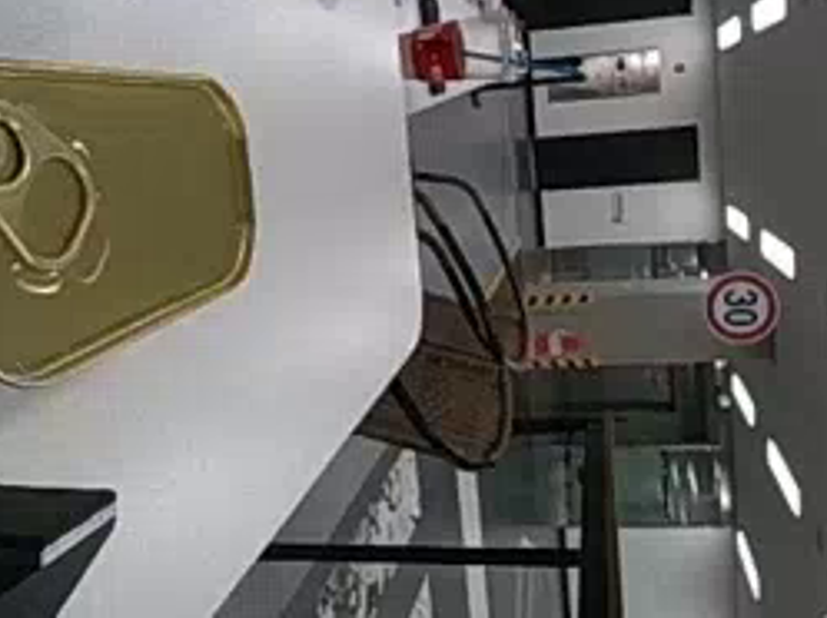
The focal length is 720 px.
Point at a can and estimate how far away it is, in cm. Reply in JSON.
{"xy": [58, 194], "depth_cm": 13.4}
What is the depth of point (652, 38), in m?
8.538
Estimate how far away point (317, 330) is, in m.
0.375
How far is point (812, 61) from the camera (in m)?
5.684
